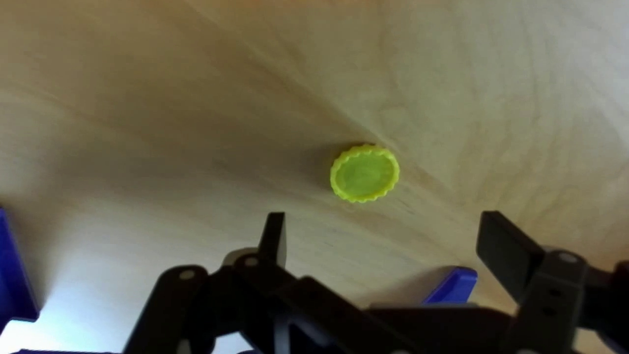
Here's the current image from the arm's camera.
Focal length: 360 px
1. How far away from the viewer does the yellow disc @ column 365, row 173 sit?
Around 16.6 cm
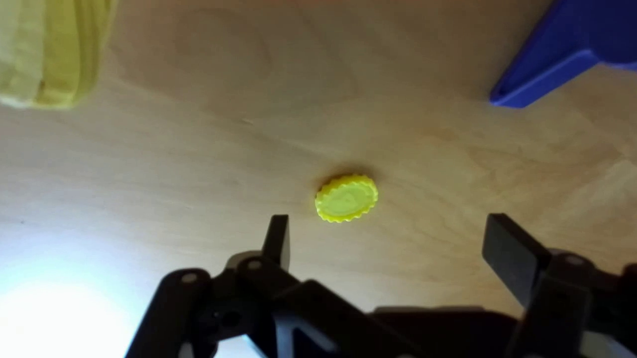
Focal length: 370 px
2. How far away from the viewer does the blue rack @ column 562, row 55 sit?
Around 12.7 cm
